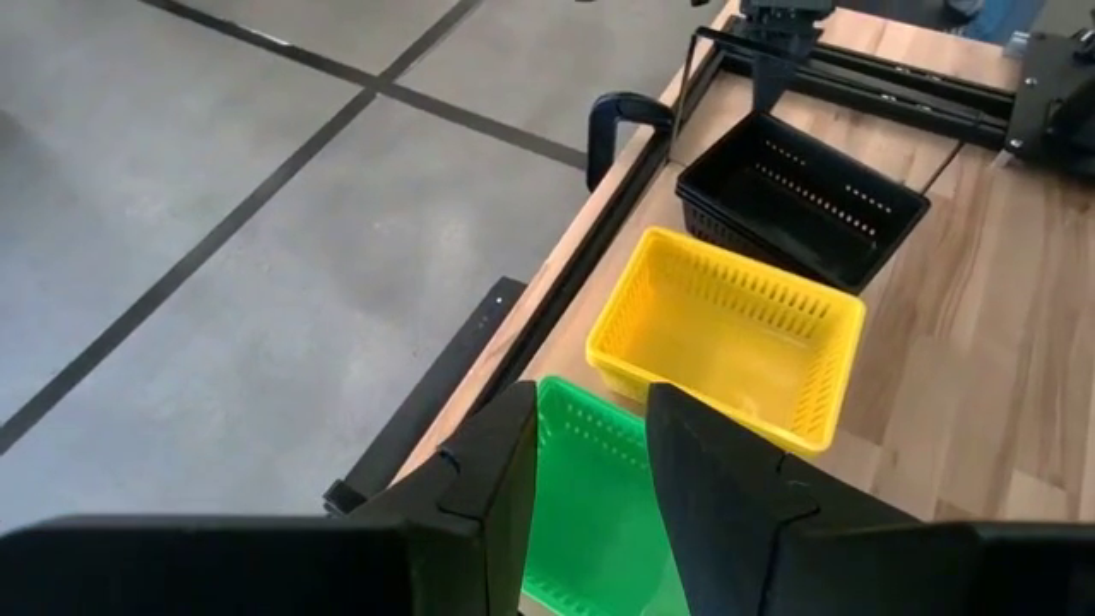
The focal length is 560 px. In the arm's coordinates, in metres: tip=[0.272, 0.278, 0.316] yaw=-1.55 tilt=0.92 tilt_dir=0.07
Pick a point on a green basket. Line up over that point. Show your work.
Green basket: pixel (599, 565)
Going straight down, the gripper lands at: (601, 586)
Offset right in the image ≈ -0.001 m
Offset up in the image ≈ 0.012 m
Image right, in the arm's axes = (cos(yaw), sin(yaw)) = (cos(-1.55), sin(-1.55)) = (0.021, -1.000)
Image up, in the arm's axes = (-sin(yaw), cos(yaw)) = (1.000, 0.021)
Move = offset right · image right + offset up · image up = -0.001 · (0.021, -1.000) + 0.012 · (1.000, 0.021) = (0.012, 0.001) m
Goal = tip + move = (0.272, 0.278) + (0.012, 0.001) = (0.284, 0.279) m
Length of the move = √(0.012² + 0.001²) = 0.012 m
Lined up before the move (within 0.02 m)? 0.012 < 0.02, so yes
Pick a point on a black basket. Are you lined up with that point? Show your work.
Black basket: pixel (789, 204)
Going straight down, the gripper lands at: (601, 586)
Offset right in the image ≈ 0.179 m
Offset up in the image ≈ 0.300 m
Image right, in the arm's axes = (cos(yaw), sin(yaw)) = (cos(-1.55), sin(-1.55)) = (0.021, -1.000)
Image up, in the arm's axes = (-sin(yaw), cos(yaw)) = (1.000, 0.021)
Move = offset right · image right + offset up · image up = 0.179 · (0.021, -1.000) + 0.300 · (1.000, 0.021) = (0.304, -0.173) m
Goal = tip + move = (0.272, 0.278) + (0.304, -0.173) = (0.576, 0.105) m
Length of the move = √(0.304² + (-0.173)²) = 0.350 m
Lined up (within 0.02 m)? 0.350 ≥ 0.02, so no
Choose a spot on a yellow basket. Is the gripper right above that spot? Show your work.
Yellow basket: pixel (716, 325)
Going straight down, the gripper lands at: (601, 586)
Offset right in the image ≈ 0.097 m
Offset up in the image ≈ 0.180 m
Image right, in the arm's axes = (cos(yaw), sin(yaw)) = (cos(-1.55), sin(-1.55)) = (0.021, -1.000)
Image up, in the arm's axes = (-sin(yaw), cos(yaw)) = (1.000, 0.021)
Move = offset right · image right + offset up · image up = 0.097 · (0.021, -1.000) + 0.180 · (1.000, 0.021) = (0.182, -0.093) m
Goal = tip + move = (0.272, 0.278) + (0.182, -0.093) = (0.454, 0.185) m
Length of the move = √(0.182² + (-0.093)²) = 0.204 m
Lined up (within 0.02 m)? 0.204 ≥ 0.02, so no
